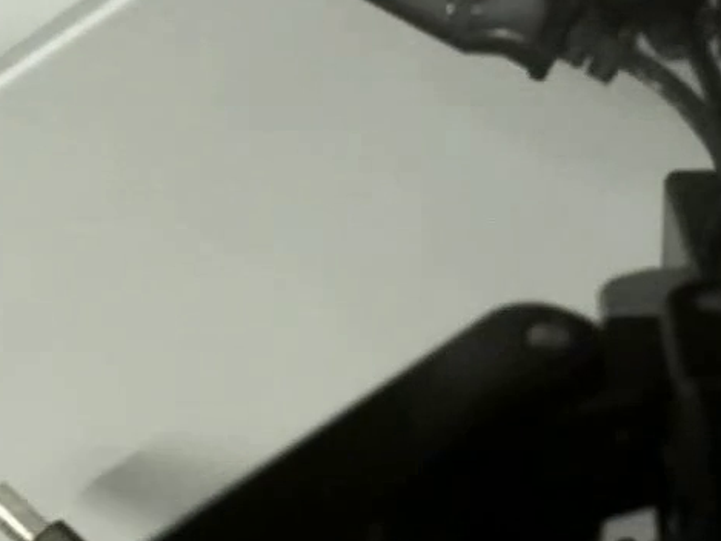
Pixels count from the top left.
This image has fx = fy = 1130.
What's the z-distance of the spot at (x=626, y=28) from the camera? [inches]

5.8 in.

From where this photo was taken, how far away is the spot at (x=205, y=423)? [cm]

25.0 cm.

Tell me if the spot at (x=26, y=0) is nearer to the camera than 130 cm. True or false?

True.

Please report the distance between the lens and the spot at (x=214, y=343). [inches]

9.3 in.

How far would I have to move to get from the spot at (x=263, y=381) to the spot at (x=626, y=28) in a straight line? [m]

0.122 m.

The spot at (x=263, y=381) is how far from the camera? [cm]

24.1 cm.

